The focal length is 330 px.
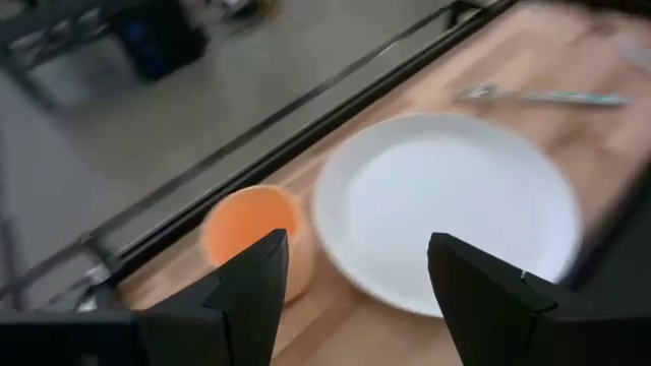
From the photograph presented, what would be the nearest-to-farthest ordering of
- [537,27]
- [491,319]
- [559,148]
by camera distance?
[491,319] → [559,148] → [537,27]

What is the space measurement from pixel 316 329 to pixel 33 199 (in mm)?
2295

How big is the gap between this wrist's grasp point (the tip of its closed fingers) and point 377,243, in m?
0.248

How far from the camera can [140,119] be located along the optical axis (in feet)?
6.929

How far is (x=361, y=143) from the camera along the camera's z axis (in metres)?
0.415

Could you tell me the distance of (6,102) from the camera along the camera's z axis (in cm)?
250.2

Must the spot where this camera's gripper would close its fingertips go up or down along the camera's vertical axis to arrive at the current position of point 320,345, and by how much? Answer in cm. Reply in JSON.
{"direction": "down", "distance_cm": 12.8}

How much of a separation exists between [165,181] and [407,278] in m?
1.711

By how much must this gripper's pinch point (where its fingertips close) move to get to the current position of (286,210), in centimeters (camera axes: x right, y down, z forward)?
(-4.9, 0.4, 19.6)

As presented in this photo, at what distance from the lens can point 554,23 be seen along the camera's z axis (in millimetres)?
504

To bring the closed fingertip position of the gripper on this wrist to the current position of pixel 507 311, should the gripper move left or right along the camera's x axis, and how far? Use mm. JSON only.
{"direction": "right", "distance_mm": 26}

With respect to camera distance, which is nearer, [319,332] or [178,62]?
[319,332]

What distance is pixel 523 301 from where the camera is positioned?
6.2cm

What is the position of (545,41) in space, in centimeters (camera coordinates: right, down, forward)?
(32.4, -21.6, 48.6)

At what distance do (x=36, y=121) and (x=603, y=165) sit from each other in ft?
10.289

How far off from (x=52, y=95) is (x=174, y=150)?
1.443 metres

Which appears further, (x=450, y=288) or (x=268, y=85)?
(x=268, y=85)

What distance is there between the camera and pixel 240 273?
0.072 metres

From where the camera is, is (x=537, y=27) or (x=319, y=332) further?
(x=537, y=27)

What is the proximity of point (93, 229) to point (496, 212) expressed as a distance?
1.896 meters

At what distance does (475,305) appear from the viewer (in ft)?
0.252

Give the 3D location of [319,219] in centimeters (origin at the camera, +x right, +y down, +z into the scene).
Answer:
(-0.9, 3.5, 35.5)

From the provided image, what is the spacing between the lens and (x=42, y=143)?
7.126 feet

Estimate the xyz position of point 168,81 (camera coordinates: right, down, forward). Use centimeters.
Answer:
(-113.0, -73.7, 231.2)

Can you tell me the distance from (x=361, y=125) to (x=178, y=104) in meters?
2.015

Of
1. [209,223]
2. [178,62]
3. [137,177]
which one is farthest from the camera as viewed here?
[178,62]

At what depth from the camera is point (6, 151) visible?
2200 mm
